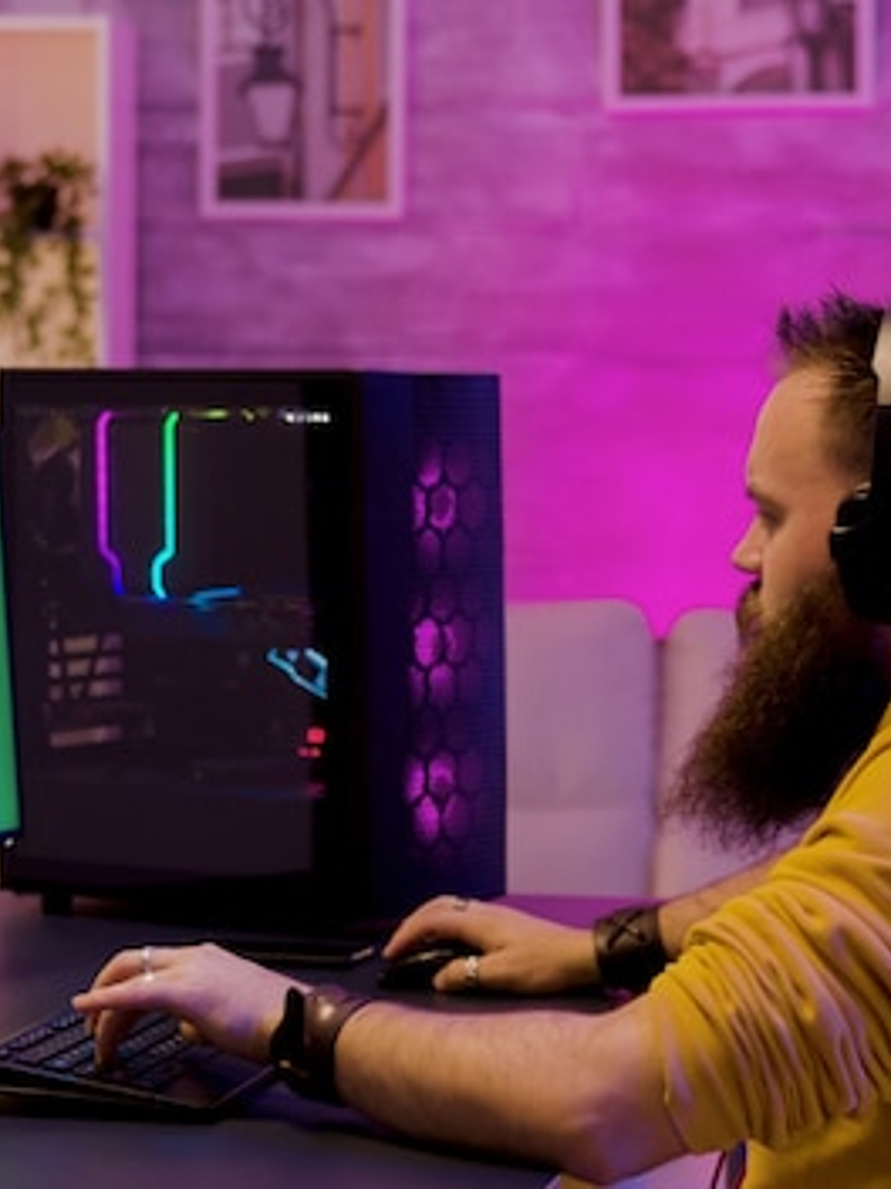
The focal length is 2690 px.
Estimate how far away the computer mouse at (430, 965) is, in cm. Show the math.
Endpoints: (380, 983), (473, 951)
Physical size ≈ 8.2 cm
Apparent size = √((473 − 380)² + (983 − 951)²) = 98 px
Distance from the camera = focal length × physical size ÷ apparent size = 2690 × 8.2 ÷ 98 = 225.1 cm
